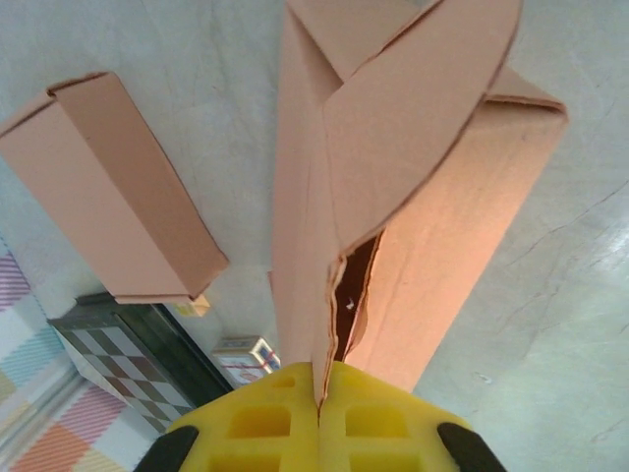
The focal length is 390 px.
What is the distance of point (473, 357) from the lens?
24.0 cm

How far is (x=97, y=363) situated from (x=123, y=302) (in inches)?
8.31

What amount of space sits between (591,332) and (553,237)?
0.199 ft

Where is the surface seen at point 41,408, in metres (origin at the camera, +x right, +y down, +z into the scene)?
(-0.494, 0.315, 0.705)

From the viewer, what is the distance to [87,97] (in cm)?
22.0

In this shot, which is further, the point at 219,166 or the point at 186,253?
the point at 186,253

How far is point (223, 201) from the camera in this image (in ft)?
0.846

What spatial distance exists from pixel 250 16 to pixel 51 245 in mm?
379

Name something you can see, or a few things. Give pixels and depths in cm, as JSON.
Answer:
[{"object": "card pack", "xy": [241, 357], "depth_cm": 33.7}]

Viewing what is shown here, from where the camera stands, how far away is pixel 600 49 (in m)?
0.129

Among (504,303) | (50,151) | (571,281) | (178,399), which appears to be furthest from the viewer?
(178,399)

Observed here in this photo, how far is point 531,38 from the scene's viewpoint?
0.445 feet

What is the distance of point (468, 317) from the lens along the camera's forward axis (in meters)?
0.223

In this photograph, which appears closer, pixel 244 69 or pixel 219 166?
pixel 244 69

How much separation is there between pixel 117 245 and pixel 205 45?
0.494 ft

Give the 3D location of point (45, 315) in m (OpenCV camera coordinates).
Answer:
(-0.442, 0.130, 0.639)

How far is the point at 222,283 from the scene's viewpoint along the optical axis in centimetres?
31.7

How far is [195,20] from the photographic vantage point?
0.621ft
